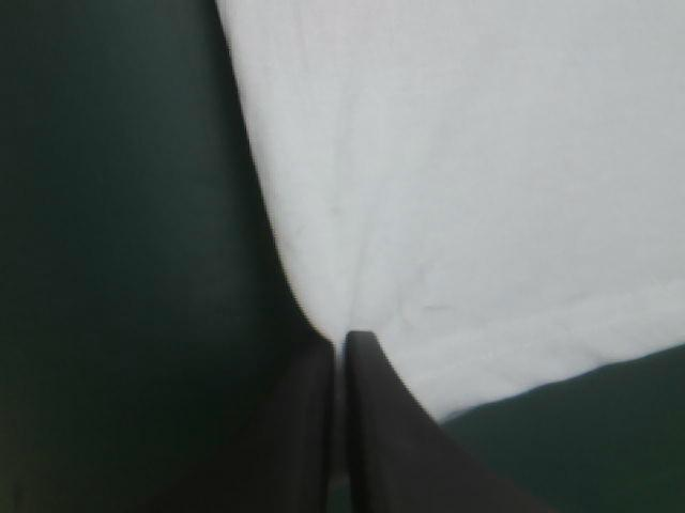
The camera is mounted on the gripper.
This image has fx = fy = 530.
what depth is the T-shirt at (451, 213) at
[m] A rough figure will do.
0.21
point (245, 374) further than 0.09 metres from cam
yes
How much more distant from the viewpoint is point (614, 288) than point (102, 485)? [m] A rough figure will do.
0.05
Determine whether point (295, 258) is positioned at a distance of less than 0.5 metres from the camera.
yes
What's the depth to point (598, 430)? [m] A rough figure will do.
0.21
